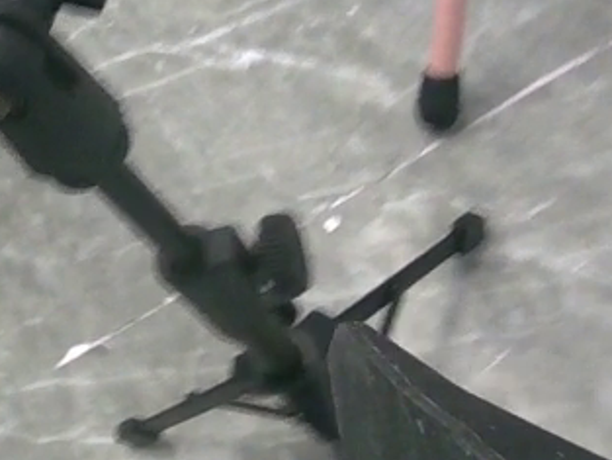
pixel <495, 433> distance to camera ... 0.097 meters.
estimated depth of pixel <59, 310> ... 0.426 meters.
Distance (pixel <456, 353>, pixel <59, 310>) ... 0.200 meters.
Distance (pixel <63, 91>, pixel <487, 255>) ... 0.249 meters.
pixel <487, 255> camera depth ... 0.371 meters.
farther from camera (pixel <528, 445> vs pixel <456, 353>) ... Pixel <456, 353>.
